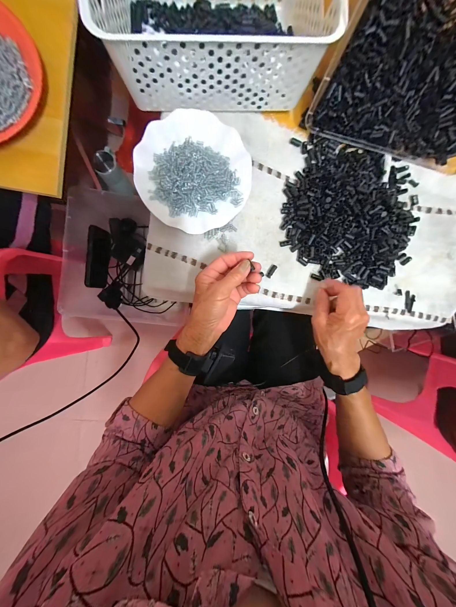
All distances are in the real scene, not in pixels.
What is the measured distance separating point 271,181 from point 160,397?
1.325ft

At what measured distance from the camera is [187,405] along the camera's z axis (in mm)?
426

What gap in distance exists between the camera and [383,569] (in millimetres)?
179

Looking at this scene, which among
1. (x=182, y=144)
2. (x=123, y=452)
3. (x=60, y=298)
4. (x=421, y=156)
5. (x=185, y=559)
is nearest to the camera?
(x=185, y=559)

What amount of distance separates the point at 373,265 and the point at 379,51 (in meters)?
0.309

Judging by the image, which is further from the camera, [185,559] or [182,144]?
[182,144]

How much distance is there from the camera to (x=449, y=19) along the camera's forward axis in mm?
304

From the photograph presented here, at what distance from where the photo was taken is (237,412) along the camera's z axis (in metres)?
0.340

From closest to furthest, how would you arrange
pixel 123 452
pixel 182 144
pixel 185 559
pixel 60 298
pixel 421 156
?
pixel 185 559, pixel 123 452, pixel 182 144, pixel 421 156, pixel 60 298

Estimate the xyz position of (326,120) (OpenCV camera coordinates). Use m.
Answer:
(0.164, -0.305, 0.342)

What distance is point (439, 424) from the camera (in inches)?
24.67

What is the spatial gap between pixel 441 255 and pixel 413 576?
1.534 feet

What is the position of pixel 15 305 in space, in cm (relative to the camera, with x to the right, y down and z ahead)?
(-41.7, 0.4, 40.2)

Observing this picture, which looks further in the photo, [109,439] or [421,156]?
[421,156]

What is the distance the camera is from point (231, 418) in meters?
0.316

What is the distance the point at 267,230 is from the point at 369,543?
40.6 centimetres

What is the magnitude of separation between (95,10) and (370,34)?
355 mm

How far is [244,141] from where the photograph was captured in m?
0.355

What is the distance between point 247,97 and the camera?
32.2cm

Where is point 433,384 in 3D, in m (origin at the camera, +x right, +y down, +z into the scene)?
(0.627, 0.248, 0.626)

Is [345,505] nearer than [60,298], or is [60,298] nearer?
[345,505]

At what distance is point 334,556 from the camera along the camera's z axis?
0.587 ft

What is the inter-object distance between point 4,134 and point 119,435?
446mm
